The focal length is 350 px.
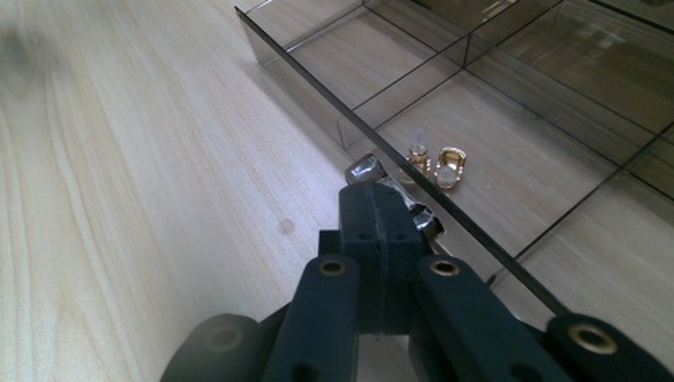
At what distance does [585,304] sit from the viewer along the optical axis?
0.318ft

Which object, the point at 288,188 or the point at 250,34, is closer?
the point at 288,188

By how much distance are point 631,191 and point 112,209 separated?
0.189m

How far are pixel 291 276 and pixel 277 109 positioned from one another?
0.078 metres

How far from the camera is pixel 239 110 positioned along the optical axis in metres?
0.159

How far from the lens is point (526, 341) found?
5.1 centimetres

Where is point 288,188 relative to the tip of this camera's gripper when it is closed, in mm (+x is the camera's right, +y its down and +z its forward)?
(-27, -7, 20)

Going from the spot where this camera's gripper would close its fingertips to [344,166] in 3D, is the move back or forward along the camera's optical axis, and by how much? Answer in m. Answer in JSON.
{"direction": "forward", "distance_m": 0.022}

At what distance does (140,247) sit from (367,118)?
101 millimetres

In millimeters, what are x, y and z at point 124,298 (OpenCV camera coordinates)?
(-72, 37, 117)

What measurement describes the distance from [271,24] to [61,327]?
0.551ft

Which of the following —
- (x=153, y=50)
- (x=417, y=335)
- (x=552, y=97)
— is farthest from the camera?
(x=153, y=50)

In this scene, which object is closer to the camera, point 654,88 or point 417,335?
point 417,335

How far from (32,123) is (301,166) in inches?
5.82

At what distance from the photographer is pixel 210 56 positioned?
0.184 m

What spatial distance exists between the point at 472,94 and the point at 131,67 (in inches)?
7.02

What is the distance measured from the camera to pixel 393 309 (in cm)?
7.5

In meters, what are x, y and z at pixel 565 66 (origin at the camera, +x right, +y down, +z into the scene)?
(0.096, -0.052, 0.144)

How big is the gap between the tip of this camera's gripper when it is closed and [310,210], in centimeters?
2.3

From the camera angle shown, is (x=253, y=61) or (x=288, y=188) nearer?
(x=288, y=188)

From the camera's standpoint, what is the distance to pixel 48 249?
132 millimetres

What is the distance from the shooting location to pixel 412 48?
0.165 meters

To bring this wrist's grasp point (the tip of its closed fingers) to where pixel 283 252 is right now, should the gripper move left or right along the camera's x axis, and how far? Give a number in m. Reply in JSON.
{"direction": "left", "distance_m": 0.027}

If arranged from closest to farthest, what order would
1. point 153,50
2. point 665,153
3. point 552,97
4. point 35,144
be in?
point 665,153, point 552,97, point 35,144, point 153,50

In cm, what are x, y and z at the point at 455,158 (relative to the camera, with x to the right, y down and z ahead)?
(4.4, -1.2, 12.8)

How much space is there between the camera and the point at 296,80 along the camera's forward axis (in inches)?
6.48

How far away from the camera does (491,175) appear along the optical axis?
0.123 metres
